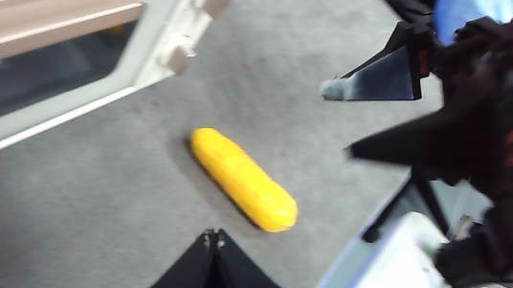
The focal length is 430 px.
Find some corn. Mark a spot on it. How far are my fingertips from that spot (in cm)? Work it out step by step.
Where the fingertips would meet: pixel (217, 260), depth ≈ 12.3 cm
Corn: pixel (244, 177), depth ≈ 42.9 cm
Ahead = object depth - fingertip depth = 42.9 - 12.3 = 30.6 cm
Right of the fingertips ≈ 2.9 cm
Down from the fingertips ≈ -0.9 cm
Total distance = sqrt(ahead^2 + right^2 + down^2) = sqrt(30.6^2 + 2.9^2 + (-0.9)^2) = 30.8 cm
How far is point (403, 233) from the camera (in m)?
0.556
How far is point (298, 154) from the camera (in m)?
0.532
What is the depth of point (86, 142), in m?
0.407
